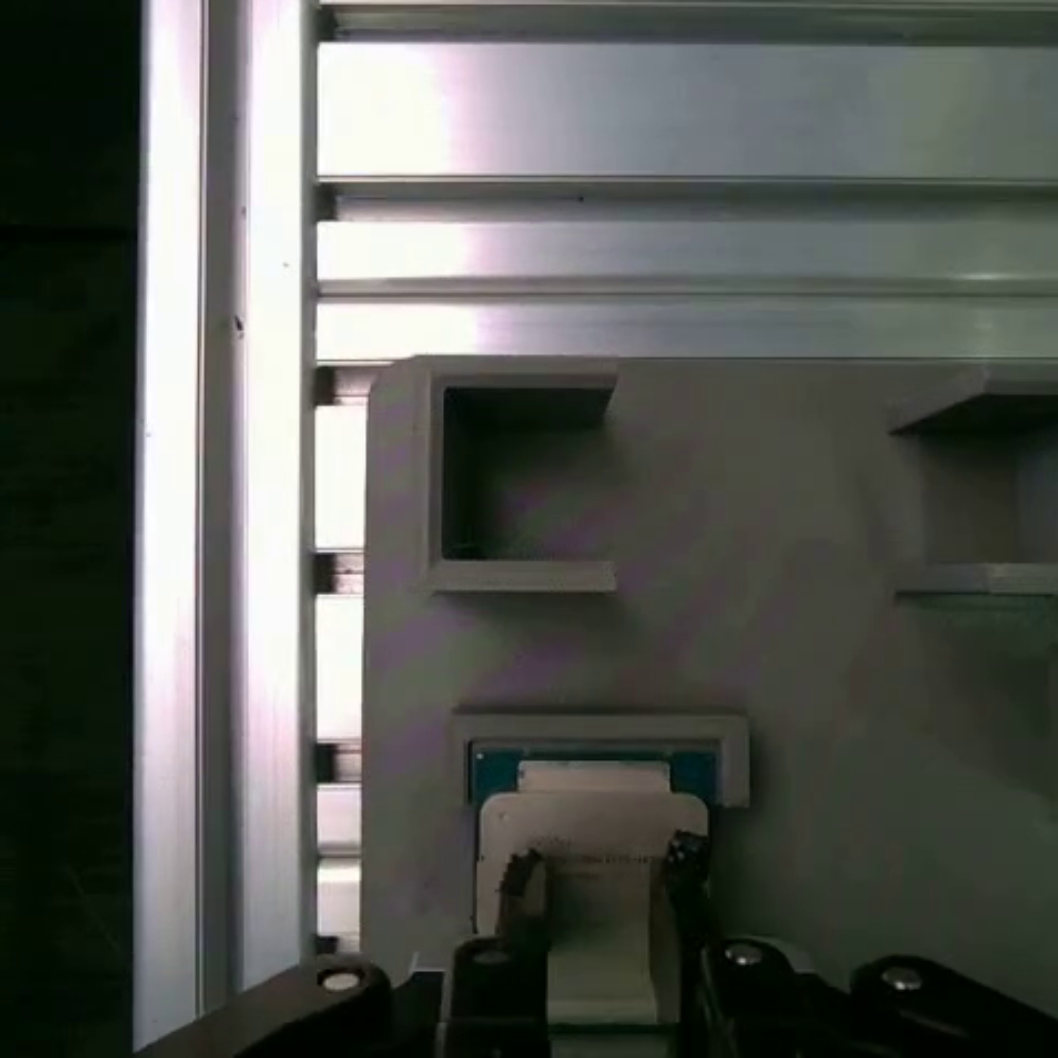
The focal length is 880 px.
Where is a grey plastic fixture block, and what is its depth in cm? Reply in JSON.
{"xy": [1048, 464], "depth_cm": 17.1}
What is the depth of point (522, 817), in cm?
15.8
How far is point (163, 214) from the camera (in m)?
0.19
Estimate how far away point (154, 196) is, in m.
0.19
